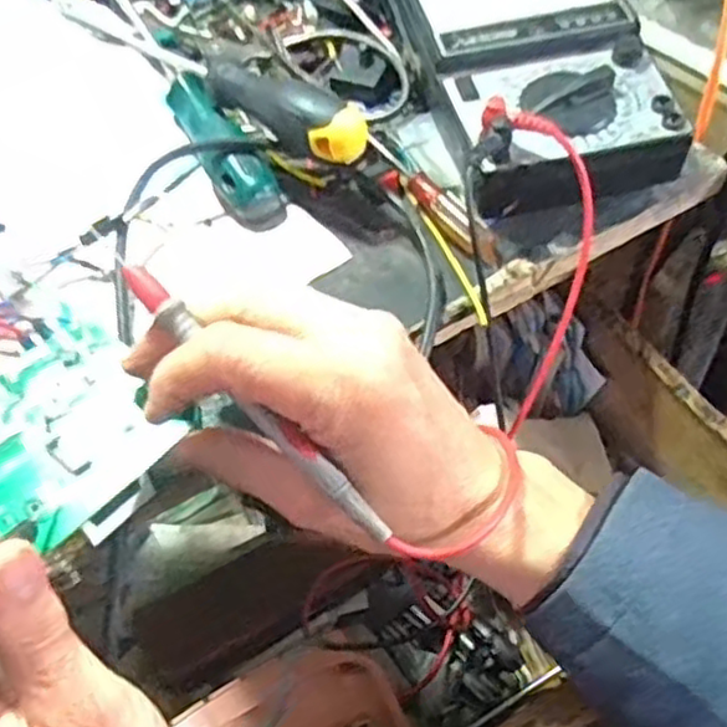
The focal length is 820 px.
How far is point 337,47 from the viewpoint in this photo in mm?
490

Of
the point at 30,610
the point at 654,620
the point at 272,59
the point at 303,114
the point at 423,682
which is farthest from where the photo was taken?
the point at 272,59

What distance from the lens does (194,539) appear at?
478 millimetres

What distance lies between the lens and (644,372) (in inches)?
18.10

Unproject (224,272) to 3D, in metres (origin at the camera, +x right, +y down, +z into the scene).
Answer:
(-0.067, -0.043, 0.403)

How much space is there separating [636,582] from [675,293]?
290 millimetres

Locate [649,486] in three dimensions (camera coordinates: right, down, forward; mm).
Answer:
(121, 52, 340)

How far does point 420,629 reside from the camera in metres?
0.466

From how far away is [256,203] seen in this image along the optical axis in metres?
0.417

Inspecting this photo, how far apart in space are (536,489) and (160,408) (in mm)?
143

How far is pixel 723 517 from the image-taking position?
32.2cm

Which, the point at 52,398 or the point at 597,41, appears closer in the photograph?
the point at 52,398

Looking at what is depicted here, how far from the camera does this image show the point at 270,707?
393 mm

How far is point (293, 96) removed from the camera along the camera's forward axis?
0.400m

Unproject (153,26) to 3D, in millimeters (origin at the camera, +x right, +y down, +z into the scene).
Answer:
(-127, -202, 516)

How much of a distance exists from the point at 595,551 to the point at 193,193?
279mm

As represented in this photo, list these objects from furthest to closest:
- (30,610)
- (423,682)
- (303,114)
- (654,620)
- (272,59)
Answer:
(272,59) > (423,682) > (303,114) > (654,620) > (30,610)

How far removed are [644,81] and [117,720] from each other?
0.374 m

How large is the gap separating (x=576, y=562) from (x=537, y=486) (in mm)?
32

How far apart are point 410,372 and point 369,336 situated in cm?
1.9

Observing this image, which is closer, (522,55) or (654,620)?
(654,620)

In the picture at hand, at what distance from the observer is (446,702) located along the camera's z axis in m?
0.435

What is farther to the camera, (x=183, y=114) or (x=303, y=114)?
(x=183, y=114)
